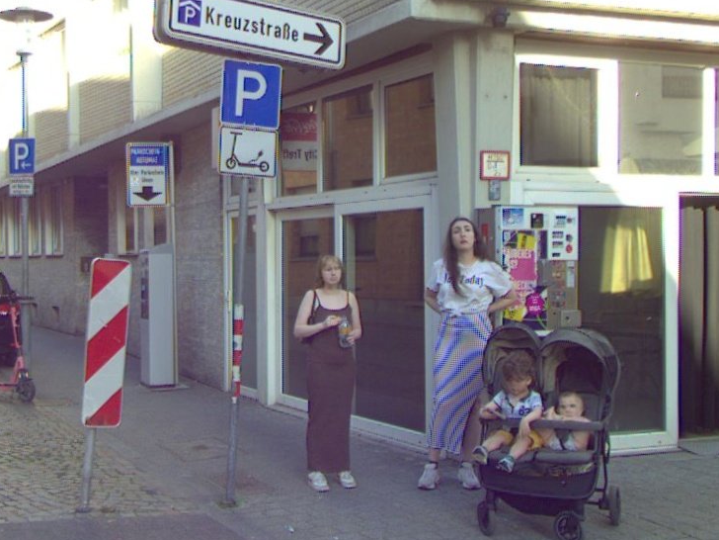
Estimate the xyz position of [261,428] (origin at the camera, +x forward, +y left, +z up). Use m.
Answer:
(8.56, 0.87, -1.34)

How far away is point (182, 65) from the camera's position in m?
11.6

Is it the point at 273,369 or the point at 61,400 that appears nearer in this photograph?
the point at 61,400

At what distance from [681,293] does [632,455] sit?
1.59m

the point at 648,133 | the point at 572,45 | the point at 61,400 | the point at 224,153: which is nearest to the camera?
the point at 61,400

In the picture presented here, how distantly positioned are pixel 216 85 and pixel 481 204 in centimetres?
208

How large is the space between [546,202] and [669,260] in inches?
67.6

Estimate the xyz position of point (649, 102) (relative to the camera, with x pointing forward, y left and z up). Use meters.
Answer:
(24.49, -6.48, 3.73)

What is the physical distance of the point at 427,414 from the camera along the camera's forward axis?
6.81 m

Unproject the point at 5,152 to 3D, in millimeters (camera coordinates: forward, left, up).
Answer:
(10956, 4166, 1340)

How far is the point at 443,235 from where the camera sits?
6.92 m

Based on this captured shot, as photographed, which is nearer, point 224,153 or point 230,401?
point 224,153

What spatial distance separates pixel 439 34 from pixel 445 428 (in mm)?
2759

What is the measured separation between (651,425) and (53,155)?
11.2m

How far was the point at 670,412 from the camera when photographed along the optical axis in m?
8.86

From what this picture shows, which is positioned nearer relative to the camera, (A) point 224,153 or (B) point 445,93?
(A) point 224,153

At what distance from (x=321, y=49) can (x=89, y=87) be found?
9.23 meters

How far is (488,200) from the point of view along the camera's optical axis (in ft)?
23.4

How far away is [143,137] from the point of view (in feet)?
38.0

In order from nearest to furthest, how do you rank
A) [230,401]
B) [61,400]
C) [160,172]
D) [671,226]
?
[61,400], [671,226], [230,401], [160,172]

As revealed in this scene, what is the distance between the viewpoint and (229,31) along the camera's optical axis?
631 cm

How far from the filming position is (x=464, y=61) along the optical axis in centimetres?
738

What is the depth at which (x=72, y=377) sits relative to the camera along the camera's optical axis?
19.1 ft
